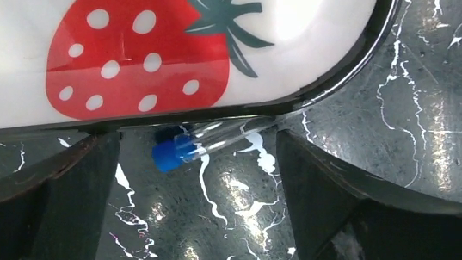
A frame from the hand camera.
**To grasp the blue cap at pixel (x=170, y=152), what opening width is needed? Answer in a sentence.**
The real-world width of the blue cap at pixel (x=170, y=152) is close to 1.3 centimetres.

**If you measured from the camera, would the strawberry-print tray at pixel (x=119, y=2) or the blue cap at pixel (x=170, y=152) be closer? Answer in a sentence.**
Of the strawberry-print tray at pixel (x=119, y=2) and the blue cap at pixel (x=170, y=152), the one in front from the camera's view is the strawberry-print tray.

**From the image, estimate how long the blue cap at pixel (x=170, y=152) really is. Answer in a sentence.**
At its longest, the blue cap at pixel (x=170, y=152) measures roughly 1.9 centimetres.

